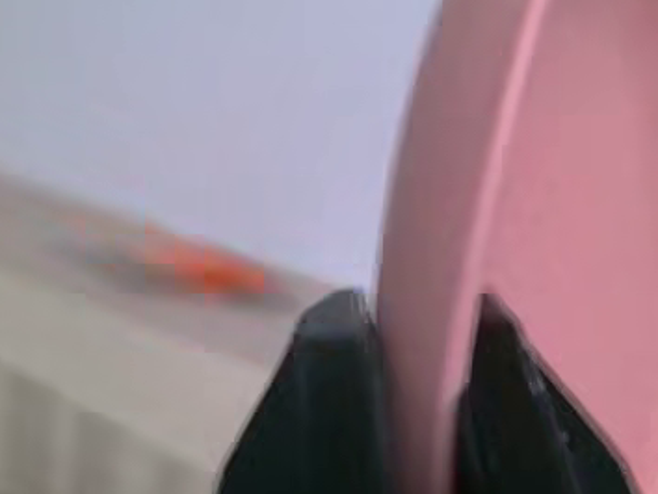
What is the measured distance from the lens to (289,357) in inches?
2.78

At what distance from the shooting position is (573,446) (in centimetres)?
6.4

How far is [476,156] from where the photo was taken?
6.5cm

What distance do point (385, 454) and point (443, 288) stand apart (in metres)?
0.016

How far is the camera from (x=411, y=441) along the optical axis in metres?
0.068

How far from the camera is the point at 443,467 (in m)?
0.066

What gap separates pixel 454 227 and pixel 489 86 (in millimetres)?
13

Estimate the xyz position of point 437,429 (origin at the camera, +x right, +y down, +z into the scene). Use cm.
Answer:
(1.0, 1.6, 6.6)

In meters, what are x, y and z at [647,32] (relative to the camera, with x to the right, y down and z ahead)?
(0.068, -0.046, 0.159)

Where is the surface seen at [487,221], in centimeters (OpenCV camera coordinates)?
(1.4, -0.2, 6.5)

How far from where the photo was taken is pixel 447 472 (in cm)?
6.5

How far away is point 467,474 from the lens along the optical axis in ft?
0.206

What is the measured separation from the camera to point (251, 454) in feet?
0.204

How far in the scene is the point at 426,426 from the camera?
0.067m

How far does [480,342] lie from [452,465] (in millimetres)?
12

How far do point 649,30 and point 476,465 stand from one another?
0.130 m
